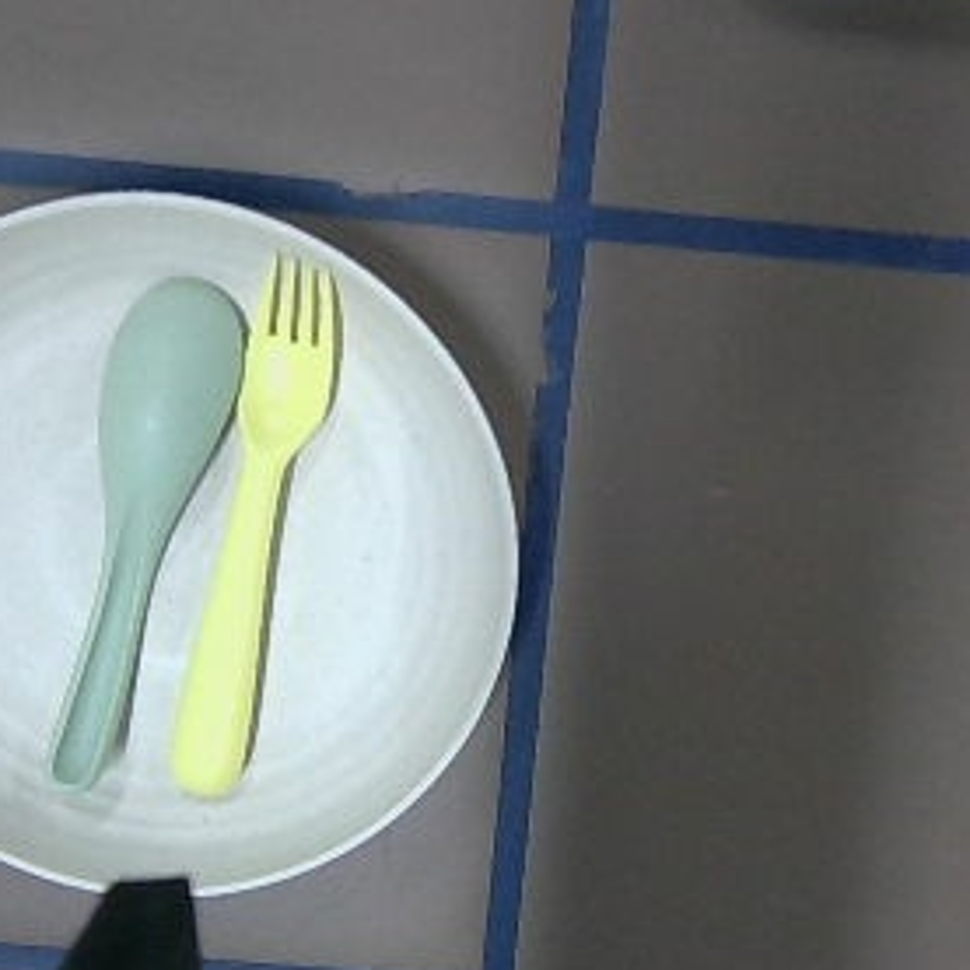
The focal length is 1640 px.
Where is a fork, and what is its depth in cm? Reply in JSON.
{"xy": [295, 344], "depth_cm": 44.6}
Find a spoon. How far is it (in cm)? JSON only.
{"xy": [176, 351], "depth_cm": 45.6}
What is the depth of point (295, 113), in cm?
45.0
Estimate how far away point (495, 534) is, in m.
0.459
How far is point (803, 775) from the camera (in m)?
0.490
